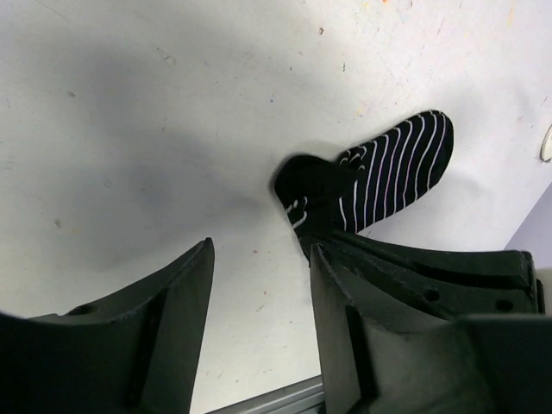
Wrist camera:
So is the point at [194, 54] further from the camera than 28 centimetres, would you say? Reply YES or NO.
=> NO.
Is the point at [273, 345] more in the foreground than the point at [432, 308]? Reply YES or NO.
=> NO.
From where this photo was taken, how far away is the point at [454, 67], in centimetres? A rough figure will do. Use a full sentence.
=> The distance from the camera to the point at [454, 67] comes out to 24 centimetres.
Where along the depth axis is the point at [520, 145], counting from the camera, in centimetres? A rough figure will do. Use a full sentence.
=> The z-distance from the camera to the point at [520, 145] is 39 centimetres.
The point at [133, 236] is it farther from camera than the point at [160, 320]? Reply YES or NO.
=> YES.
